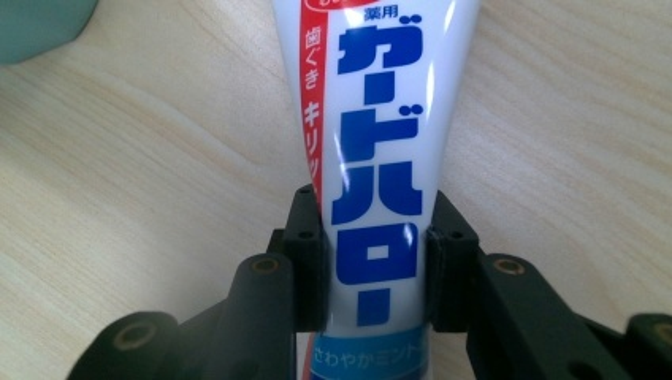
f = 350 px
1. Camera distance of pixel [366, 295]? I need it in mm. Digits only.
80
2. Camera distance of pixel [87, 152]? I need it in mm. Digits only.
125
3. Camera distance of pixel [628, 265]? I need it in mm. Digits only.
112
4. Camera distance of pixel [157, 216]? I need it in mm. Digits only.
124
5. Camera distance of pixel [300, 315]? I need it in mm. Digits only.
76
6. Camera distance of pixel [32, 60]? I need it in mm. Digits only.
125
